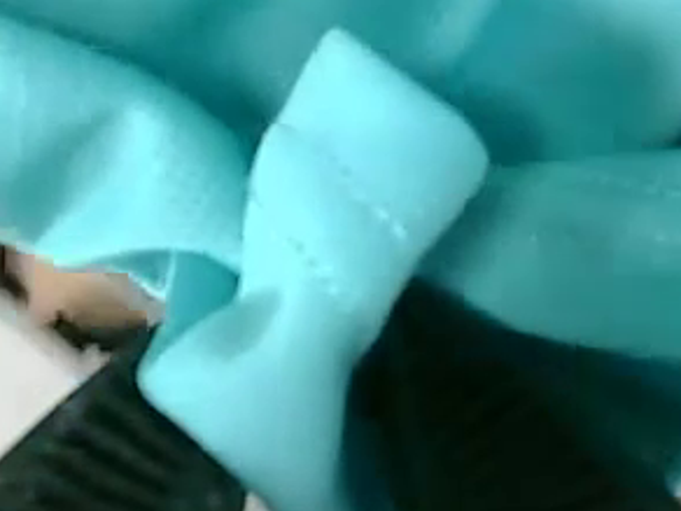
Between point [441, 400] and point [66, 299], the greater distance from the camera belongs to point [66, 299].
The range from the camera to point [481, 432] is 9.9 cm.
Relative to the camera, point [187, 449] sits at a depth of 10.2 cm.
